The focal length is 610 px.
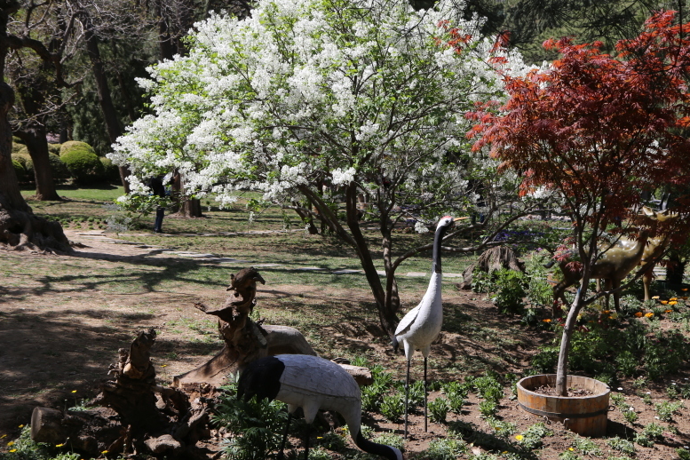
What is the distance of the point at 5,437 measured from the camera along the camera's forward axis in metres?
4.24

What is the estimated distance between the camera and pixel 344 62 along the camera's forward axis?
7.24m

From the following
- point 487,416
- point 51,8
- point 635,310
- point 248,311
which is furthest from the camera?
point 51,8

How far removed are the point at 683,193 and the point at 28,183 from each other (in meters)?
24.5

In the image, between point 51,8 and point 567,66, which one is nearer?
point 567,66

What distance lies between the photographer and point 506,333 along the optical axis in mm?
8327

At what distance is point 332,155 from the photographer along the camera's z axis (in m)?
7.13

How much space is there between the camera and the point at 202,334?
685 centimetres

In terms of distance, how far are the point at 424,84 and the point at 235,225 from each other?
1168 centimetres

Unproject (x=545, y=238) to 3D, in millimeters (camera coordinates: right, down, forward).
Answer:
(2933, 122, 8844)

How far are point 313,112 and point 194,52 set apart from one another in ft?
13.5

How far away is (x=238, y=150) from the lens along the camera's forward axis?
7.69m

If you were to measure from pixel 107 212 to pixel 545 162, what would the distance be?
48.3ft

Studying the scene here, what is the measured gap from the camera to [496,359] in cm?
730

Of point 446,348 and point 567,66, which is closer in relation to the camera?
point 567,66

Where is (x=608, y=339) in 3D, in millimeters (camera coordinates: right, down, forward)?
(3377, 1402, 7763)

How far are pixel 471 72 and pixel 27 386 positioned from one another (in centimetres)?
582

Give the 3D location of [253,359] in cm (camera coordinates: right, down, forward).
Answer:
(-70, 99, 481)

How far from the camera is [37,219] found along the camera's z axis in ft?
35.4

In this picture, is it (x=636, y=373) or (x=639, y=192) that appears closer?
(x=639, y=192)

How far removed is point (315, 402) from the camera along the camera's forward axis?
3435mm

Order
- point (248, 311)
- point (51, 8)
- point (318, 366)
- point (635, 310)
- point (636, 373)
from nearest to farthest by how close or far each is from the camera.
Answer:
1. point (318, 366)
2. point (248, 311)
3. point (636, 373)
4. point (635, 310)
5. point (51, 8)

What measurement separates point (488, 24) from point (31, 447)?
18.0 ft
